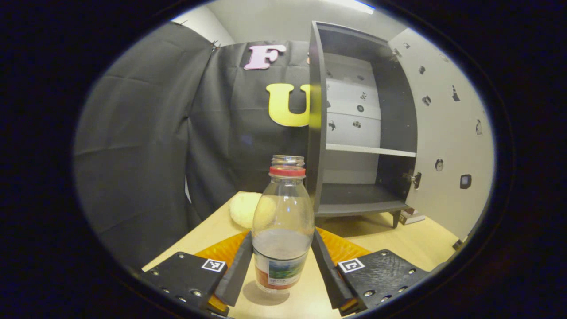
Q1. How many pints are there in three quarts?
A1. There are six pints in three quarts.

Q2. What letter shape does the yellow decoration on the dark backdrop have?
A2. The letter U

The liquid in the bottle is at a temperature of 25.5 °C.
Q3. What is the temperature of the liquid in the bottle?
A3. 25.5 °C

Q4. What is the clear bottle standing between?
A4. The two gripper fingers

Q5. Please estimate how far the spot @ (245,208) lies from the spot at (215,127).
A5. around 0.599 m

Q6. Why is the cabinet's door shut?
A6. The cabinet's door isn't shut; it is open, showing the shelves inside.

